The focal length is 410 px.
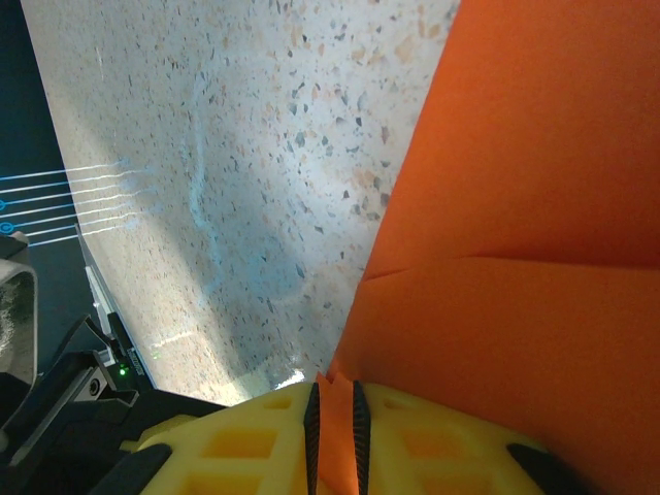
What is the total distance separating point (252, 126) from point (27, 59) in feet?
1.87

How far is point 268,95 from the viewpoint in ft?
0.32

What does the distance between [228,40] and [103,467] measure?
11.8 cm

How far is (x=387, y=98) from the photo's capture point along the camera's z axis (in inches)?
2.73

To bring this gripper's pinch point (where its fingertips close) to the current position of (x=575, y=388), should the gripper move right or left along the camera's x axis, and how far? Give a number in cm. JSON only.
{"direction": "right", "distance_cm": 3.2}

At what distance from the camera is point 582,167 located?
4.7cm

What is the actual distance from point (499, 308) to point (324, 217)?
46 mm

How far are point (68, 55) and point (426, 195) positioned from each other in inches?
13.55

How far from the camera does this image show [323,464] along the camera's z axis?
0.374 ft

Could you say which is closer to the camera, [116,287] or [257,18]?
[257,18]

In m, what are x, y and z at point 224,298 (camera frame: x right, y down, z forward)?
(-0.044, 0.019, 0.164)

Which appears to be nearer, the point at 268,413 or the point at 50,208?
the point at 268,413

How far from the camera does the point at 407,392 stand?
0.270ft

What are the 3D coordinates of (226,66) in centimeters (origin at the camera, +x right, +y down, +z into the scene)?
(-2.9, -5.1, 11.1)

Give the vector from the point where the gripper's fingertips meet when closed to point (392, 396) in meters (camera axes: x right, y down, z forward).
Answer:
(0.011, -0.006, -0.014)

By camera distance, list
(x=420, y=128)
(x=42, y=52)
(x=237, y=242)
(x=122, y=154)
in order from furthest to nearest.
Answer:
(x=42, y=52)
(x=122, y=154)
(x=237, y=242)
(x=420, y=128)

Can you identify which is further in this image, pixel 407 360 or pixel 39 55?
pixel 39 55

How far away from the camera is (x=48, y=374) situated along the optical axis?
13.4cm

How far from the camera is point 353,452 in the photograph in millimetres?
101

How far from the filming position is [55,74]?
1.254ft

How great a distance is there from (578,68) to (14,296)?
0.11 meters

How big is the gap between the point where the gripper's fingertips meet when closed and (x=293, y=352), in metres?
0.04

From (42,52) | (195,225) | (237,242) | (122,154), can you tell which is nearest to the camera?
(237,242)

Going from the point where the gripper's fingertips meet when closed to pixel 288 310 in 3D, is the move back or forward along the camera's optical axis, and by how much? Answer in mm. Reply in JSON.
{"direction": "forward", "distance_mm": 29}

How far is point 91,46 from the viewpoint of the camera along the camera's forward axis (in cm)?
23.4

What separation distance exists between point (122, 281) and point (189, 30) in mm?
328

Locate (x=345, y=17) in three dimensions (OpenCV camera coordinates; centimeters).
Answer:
(0.3, -4.2, 7.2)
